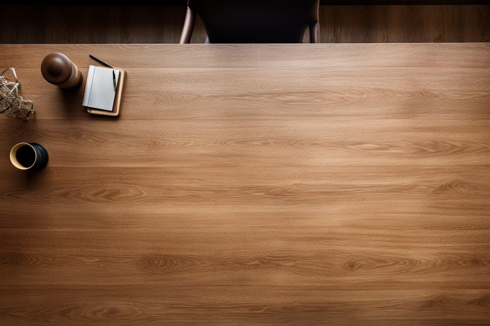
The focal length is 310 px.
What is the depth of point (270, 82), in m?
1.05
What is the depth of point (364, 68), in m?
1.04
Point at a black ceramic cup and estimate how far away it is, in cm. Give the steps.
Pixel: (28, 156)
Edge pixels: (10, 155), (48, 157)
Size in pixels = √((48 - 10)² + (157 - 155)²) = 38 px
Physical size ≈ 12.0 cm
Depth = focal length · physical size / size in pixels = 310 · 12.0 / 38 = 97.9 cm
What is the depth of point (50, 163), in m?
1.02
